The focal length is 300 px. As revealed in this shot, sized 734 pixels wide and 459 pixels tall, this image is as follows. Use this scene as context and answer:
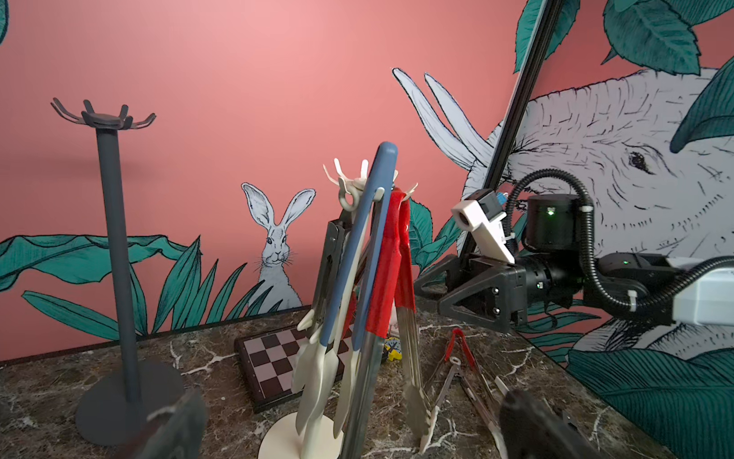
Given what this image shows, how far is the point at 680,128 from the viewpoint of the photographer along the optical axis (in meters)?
0.646

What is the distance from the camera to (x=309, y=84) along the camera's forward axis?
598 mm

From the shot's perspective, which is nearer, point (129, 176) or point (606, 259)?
point (606, 259)

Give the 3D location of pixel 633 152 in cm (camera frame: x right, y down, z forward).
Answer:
(58.8, -16.0, 71.0)

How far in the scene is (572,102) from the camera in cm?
80.4

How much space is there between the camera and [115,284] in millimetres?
368

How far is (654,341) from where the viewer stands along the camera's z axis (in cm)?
69.7

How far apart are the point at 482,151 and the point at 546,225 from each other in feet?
2.038

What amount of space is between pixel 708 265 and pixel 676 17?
1.945 ft

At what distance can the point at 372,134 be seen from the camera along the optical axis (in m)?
0.722

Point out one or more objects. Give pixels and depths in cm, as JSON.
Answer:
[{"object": "dark grey rack", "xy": [118, 249], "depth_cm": 35.5}, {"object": "checkered board", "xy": [275, 361], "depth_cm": 55.2}]

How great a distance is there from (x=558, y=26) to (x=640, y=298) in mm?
771

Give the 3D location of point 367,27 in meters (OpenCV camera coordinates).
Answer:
(-0.001, -0.384, 0.620)

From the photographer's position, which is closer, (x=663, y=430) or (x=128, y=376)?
(x=128, y=376)

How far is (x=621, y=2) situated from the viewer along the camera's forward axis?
71.2 centimetres

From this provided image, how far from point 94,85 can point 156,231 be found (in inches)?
9.18

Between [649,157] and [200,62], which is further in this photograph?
[649,157]

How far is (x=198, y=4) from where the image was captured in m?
0.458
